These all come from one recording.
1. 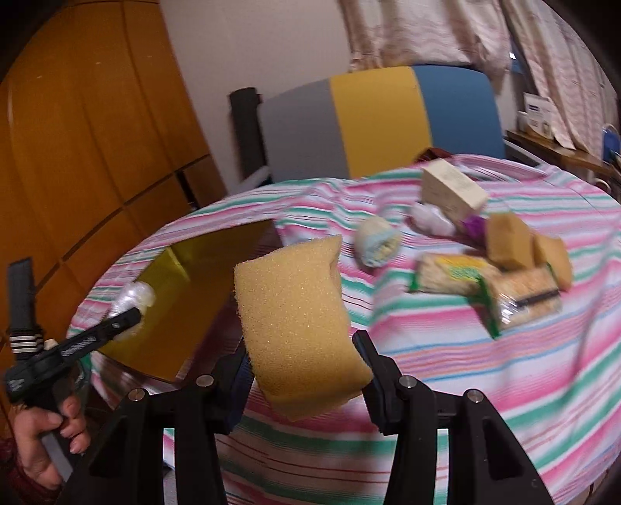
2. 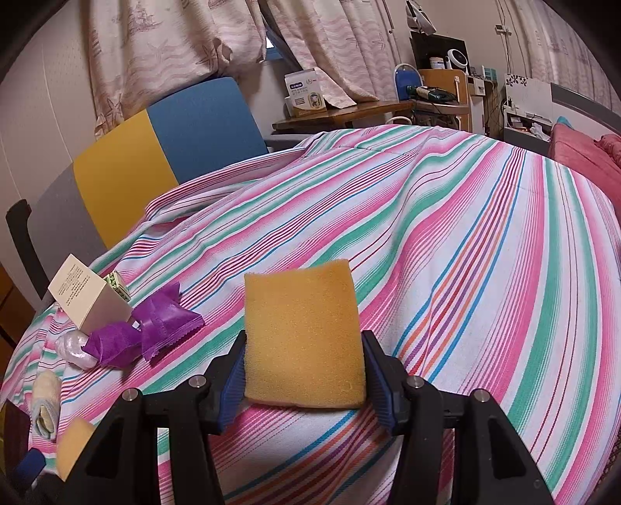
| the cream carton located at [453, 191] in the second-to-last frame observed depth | 25.5 cm |
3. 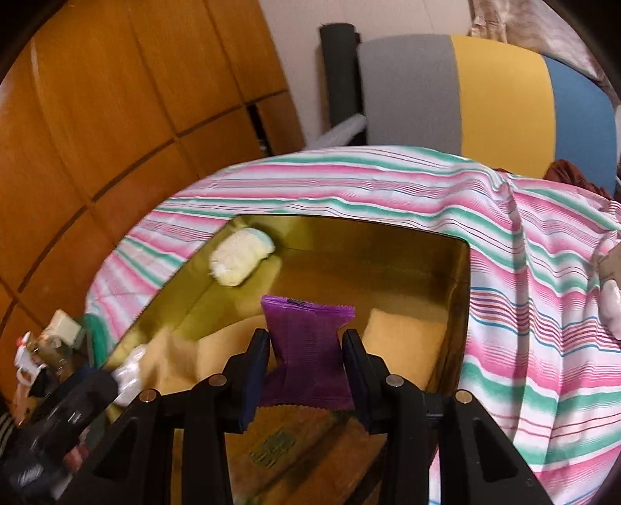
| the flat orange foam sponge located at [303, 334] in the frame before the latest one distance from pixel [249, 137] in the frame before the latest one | 91.9 cm |
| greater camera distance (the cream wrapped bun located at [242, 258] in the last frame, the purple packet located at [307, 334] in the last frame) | The cream wrapped bun |
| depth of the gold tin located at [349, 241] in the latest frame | 23.6 cm |
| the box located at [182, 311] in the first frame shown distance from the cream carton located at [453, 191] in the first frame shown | 42.6 cm |
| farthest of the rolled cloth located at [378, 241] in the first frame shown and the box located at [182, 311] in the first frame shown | The box |
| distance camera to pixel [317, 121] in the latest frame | 115.9 cm |
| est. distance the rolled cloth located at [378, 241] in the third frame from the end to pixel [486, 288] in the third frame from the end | 13.0 cm |
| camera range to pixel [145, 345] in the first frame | 29.1 cm |
